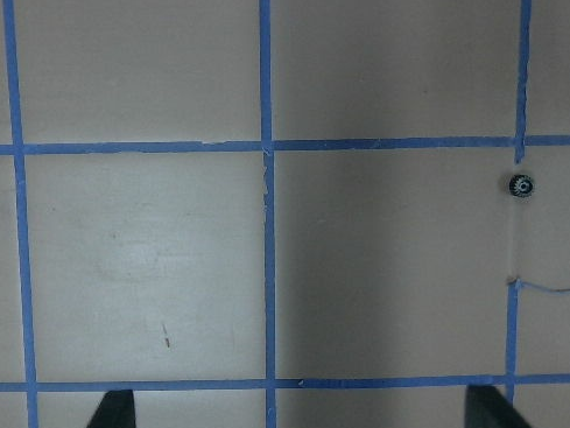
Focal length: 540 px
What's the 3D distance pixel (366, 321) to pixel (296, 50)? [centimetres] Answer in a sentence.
The segment joining pixel (366, 321) and pixel (296, 50) has a length of 27.3 cm.
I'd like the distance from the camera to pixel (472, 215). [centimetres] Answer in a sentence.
Along the camera's viewing axis, pixel (472, 215) is 53.9 cm out.
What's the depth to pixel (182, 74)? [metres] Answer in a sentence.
The range from the camera to pixel (182, 74) is 0.506 m.
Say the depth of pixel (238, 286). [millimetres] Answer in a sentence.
The distance from the camera to pixel (238, 286) is 535 mm.
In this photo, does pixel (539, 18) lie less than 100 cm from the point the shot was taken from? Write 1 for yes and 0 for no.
1
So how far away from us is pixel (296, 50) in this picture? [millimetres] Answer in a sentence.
Along the camera's viewing axis, pixel (296, 50) is 510 mm out.
